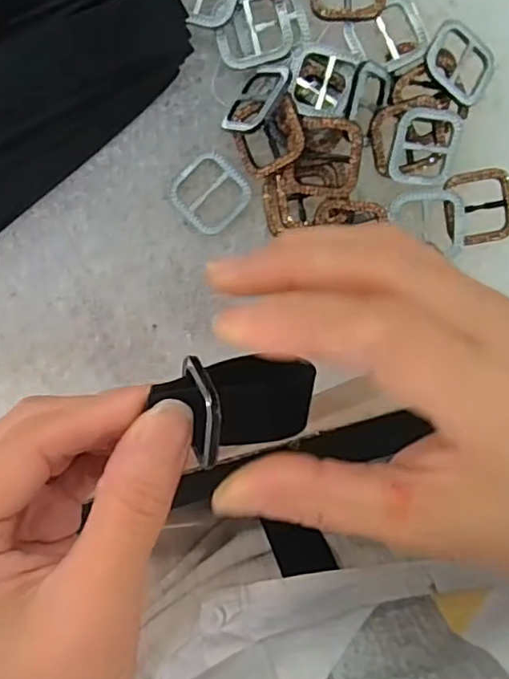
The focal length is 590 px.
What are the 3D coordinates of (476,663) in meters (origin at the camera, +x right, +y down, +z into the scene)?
(0.086, 0.128, 0.244)

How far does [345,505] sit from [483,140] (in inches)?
6.47

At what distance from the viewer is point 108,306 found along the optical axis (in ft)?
0.770

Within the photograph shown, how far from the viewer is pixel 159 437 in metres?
0.158

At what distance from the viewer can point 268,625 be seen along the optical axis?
12.55 inches

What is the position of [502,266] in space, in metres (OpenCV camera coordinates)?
(0.098, -0.029, 0.250)

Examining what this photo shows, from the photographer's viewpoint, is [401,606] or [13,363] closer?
[13,363]

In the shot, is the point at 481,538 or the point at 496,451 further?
the point at 481,538

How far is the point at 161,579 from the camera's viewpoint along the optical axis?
37.2 cm

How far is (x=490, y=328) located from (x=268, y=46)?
0.473 feet

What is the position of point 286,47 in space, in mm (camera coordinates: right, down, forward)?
(11, -112, 230)

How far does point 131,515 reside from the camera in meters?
0.150

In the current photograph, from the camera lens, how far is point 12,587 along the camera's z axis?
146mm

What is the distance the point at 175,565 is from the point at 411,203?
26.6 cm

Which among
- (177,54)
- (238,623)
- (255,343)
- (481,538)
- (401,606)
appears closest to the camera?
(255,343)

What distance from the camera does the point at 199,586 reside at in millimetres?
359

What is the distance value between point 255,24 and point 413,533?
7.55 inches

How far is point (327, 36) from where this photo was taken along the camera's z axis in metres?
0.235

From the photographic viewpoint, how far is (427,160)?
24.3cm

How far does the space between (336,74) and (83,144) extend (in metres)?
0.100

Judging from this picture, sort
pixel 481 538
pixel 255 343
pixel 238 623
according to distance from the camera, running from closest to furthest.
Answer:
1. pixel 255 343
2. pixel 481 538
3. pixel 238 623

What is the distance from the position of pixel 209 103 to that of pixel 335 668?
9.63 inches

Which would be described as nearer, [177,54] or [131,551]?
[131,551]
